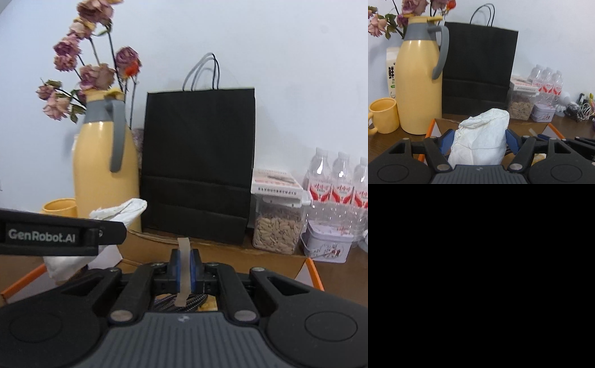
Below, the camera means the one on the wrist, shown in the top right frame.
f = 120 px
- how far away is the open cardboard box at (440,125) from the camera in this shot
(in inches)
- 11.1in
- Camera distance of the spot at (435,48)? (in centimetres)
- 28.1cm
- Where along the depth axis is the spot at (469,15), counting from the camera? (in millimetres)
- 442mm
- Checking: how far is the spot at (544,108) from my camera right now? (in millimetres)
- 470mm
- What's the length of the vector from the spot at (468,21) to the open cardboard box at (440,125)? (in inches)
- 16.2in
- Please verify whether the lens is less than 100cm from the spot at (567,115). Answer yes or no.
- yes
